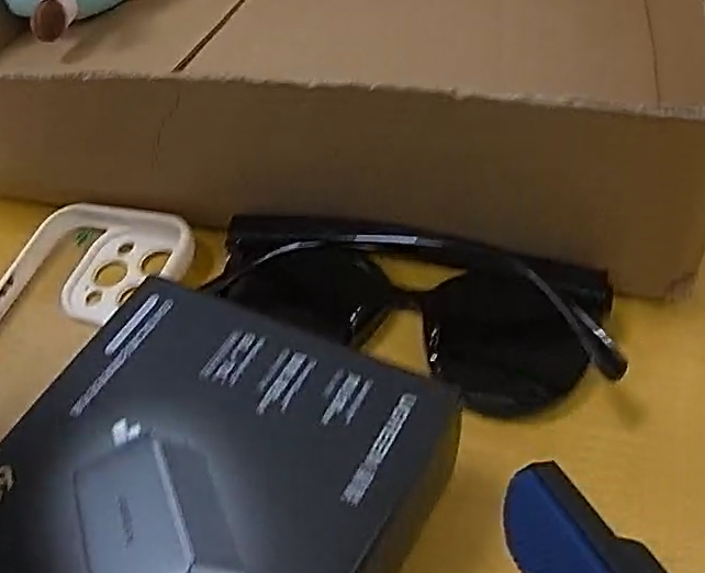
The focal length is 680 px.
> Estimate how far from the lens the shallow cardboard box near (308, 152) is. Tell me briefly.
I'd say 21.6 cm.
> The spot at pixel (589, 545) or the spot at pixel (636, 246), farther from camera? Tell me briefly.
The spot at pixel (636, 246) is the more distant one.
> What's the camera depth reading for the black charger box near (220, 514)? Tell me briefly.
Looks like 14.4 cm.
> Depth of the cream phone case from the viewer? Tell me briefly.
25.5 cm.
